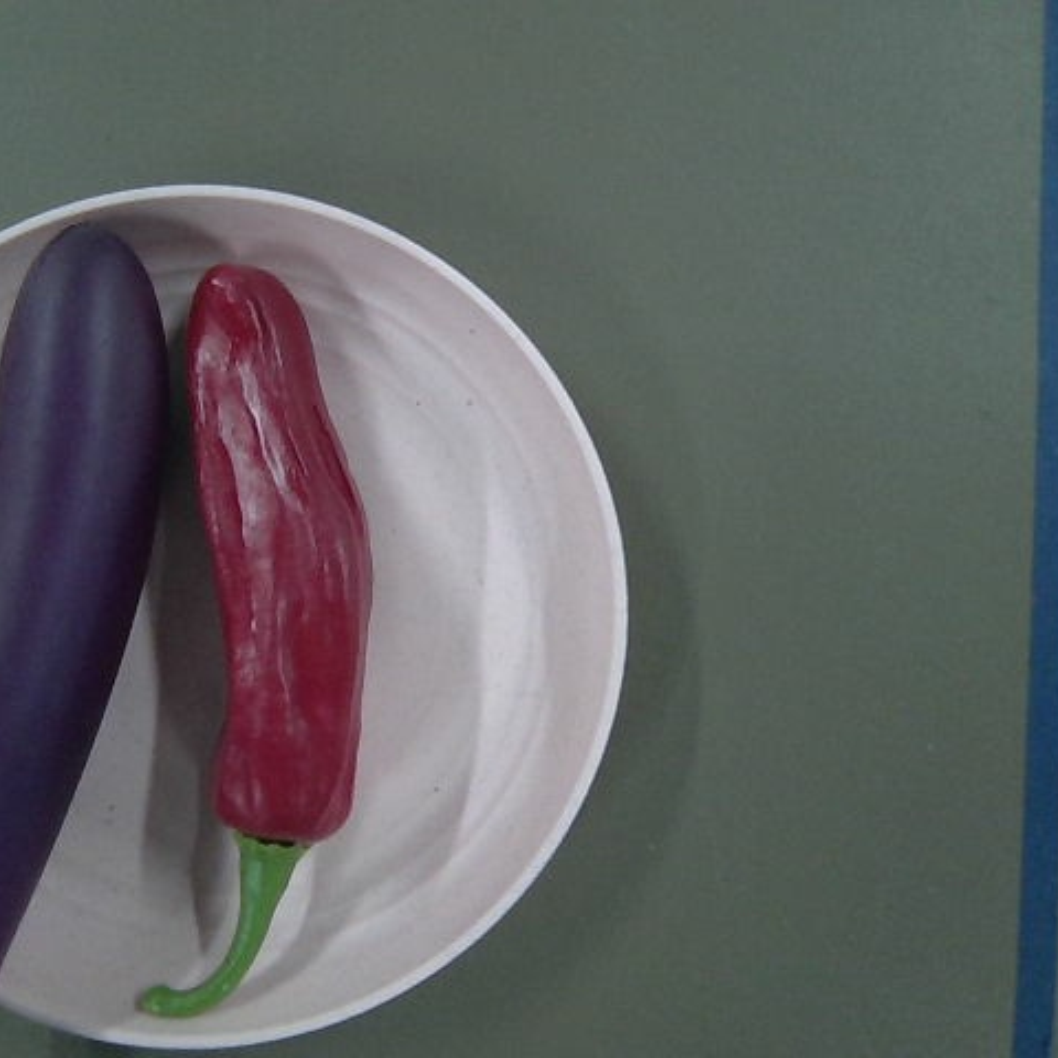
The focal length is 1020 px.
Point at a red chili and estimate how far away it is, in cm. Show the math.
Position in the image: (278, 596)
Edge pixels: (244, 980), (291, 296)
Size in the image = sqrt((291 - 244)^2 + (980 - 296)^2) = 686 px
Real size ≈ 15.9 cm
Distance = focal length * real size / size in the image = 1020 * 15.9 / 686 = 23.6 cm
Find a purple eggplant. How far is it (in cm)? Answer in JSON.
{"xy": [14, 704], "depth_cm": 21.2}
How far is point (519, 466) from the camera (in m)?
0.252
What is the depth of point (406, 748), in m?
0.255
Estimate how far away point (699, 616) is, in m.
0.260
